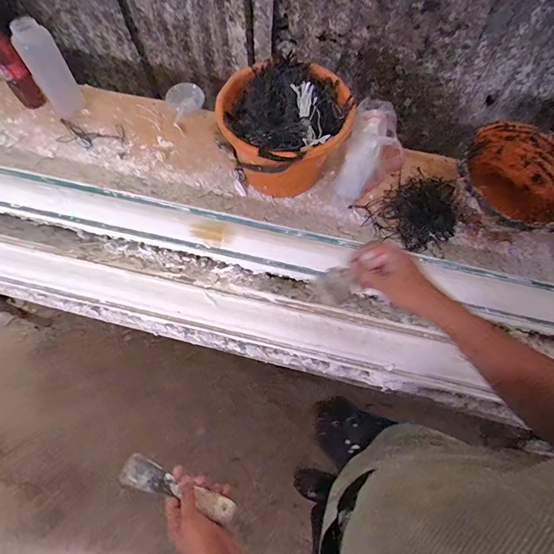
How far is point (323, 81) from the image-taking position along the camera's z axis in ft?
2.503

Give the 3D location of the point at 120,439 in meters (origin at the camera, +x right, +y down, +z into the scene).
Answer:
(-0.656, 0.677, 1.501)

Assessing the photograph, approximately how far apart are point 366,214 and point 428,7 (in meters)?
0.705

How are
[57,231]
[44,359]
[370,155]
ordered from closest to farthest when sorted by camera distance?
[370,155] < [57,231] < [44,359]

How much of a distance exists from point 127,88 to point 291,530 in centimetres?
192.2

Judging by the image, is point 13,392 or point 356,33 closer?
point 356,33

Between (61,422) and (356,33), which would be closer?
(356,33)

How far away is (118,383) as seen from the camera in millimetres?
1581

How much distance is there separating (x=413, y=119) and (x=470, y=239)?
2.546 ft

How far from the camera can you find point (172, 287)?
2.370 ft

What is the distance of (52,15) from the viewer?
1360 mm

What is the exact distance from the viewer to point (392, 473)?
0.464 meters

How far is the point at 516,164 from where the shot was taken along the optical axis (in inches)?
32.21

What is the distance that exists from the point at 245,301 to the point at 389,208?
0.413 metres

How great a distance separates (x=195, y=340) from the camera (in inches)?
29.42

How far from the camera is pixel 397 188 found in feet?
2.851

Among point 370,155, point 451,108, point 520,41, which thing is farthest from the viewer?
point 451,108

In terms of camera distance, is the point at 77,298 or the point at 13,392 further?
the point at 13,392

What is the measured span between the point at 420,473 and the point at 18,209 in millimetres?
894

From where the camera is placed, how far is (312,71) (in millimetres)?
754

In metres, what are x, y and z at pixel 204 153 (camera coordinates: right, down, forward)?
(-0.190, -0.323, 0.923)

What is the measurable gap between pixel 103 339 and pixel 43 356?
0.243 metres

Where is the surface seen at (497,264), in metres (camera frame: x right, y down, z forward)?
(0.504, -0.030, 0.832)
